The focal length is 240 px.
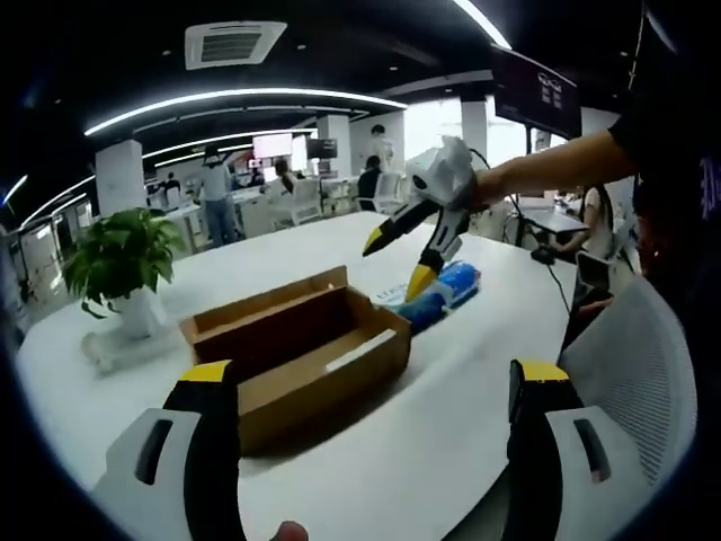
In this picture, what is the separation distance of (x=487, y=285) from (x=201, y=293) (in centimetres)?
79.7

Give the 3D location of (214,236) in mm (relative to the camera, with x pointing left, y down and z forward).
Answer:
(1863, -298, 2397)

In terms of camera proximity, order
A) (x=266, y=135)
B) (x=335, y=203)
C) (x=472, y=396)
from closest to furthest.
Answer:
1. (x=472, y=396)
2. (x=266, y=135)
3. (x=335, y=203)

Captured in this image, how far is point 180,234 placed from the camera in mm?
476

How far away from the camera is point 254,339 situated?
0.326m

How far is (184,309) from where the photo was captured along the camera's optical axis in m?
0.483

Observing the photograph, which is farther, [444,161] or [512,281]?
[512,281]

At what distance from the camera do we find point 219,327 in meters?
0.406

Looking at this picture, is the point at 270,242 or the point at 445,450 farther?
the point at 270,242

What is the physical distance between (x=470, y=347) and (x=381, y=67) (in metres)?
4.823

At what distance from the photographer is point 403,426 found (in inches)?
9.91

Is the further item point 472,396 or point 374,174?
point 374,174

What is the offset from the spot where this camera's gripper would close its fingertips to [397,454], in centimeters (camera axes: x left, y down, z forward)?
(-3.3, 18.0, 8.9)

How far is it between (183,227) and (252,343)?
3.049 m

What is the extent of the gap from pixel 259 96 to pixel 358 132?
133.56 inches

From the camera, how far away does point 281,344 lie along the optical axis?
0.359 meters

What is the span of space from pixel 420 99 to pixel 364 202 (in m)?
3.874

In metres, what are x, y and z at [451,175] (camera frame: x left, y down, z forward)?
(-0.092, -0.099, 0.253)

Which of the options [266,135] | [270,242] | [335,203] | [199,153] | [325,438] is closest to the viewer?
[325,438]

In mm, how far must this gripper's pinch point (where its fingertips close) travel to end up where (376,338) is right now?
215

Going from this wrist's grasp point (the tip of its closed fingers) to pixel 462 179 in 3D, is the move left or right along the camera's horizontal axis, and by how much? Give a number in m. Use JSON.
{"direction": "right", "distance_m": 0.111}

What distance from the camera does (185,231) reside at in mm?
2380

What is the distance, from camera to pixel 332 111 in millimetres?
5644

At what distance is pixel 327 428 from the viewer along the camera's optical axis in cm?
25.0

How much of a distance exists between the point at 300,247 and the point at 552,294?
0.853 metres

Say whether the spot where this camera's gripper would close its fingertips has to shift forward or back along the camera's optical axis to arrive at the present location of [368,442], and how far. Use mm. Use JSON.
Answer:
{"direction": "forward", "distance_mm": 108}

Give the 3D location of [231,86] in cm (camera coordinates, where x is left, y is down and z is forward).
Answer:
(244.5, -306.1, 279.3)
